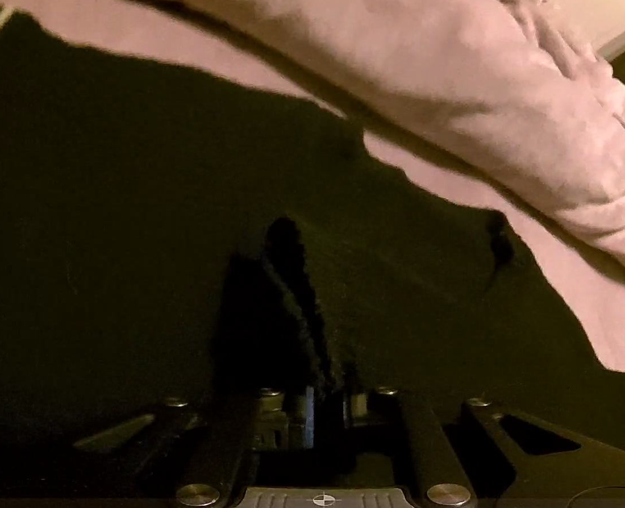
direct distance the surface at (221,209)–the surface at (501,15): 0.370 m.
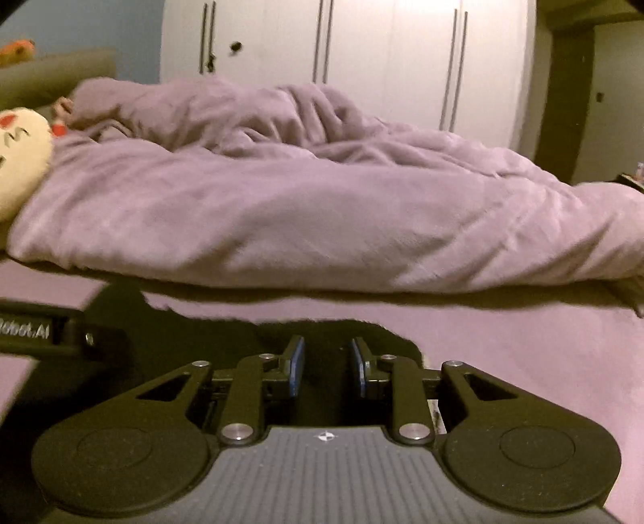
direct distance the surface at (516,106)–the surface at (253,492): 2.091 m.
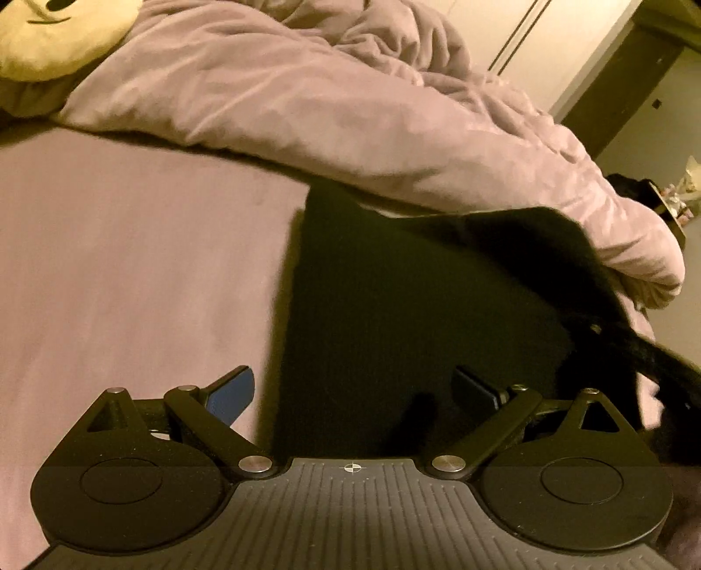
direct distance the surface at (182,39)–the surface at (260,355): 0.402 m.
